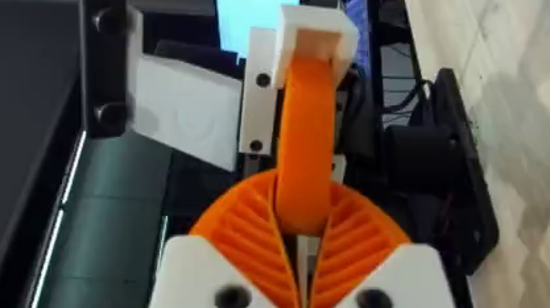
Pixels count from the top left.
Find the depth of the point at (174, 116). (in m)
0.328 m
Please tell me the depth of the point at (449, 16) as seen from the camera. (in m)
0.500 m
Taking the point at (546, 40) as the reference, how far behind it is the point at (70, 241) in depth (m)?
2.925 m
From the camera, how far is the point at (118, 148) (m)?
3.688 m
